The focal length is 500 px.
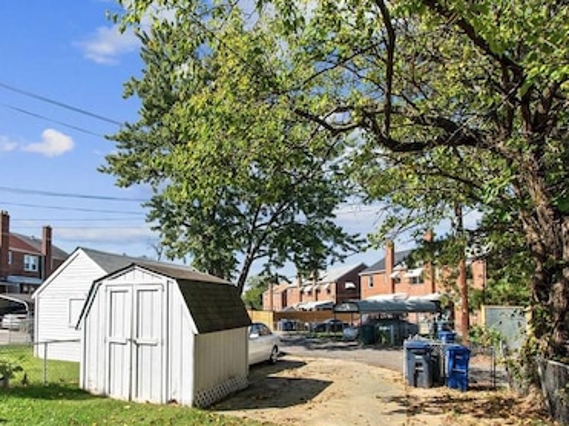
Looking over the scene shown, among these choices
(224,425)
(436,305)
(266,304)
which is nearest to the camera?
(224,425)

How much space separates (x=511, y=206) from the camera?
9.05m

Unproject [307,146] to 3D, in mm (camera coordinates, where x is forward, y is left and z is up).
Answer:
(9673, -410, 1274)

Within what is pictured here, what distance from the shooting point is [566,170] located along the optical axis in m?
8.21

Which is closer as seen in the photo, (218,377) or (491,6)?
(491,6)

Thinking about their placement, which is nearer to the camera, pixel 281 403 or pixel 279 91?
pixel 279 91

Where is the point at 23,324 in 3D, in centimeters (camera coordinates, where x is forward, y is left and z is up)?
(2826, 1578, -673)

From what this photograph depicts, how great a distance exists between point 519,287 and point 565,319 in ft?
20.0

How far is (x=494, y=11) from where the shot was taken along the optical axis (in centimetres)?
734

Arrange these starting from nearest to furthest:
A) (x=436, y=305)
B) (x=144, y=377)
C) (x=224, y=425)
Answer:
1. (x=224, y=425)
2. (x=144, y=377)
3. (x=436, y=305)

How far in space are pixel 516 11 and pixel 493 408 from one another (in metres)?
7.79

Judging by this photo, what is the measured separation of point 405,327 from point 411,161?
825 inches

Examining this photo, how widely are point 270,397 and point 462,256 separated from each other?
5.79 meters

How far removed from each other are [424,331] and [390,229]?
59.9 ft

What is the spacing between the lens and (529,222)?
9.78 m

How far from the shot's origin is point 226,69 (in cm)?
884

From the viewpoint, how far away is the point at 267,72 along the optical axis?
911 centimetres

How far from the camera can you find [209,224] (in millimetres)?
25449

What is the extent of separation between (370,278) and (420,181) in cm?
4291

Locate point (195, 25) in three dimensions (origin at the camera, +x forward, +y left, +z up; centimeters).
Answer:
(730, 133, 277)

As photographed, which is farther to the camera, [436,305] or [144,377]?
[436,305]

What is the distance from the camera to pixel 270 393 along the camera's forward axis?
40.2ft

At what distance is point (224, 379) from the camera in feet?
38.2
